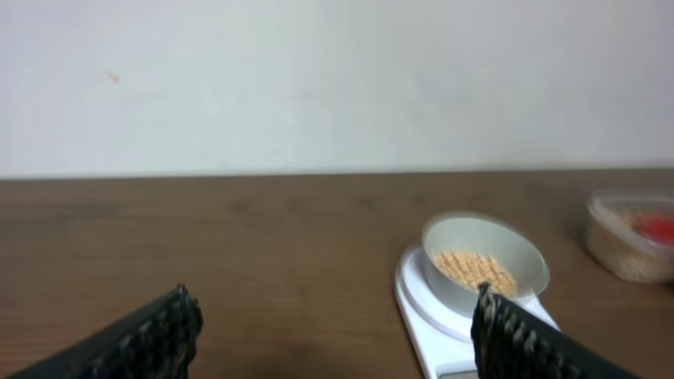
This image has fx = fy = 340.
finger alignment to the white scale at [438, 327] (inches):
3.7 to the right, then 7.4 down
gripper lateral delta to the bowl at [461, 231] (inches):
5.5 to the right
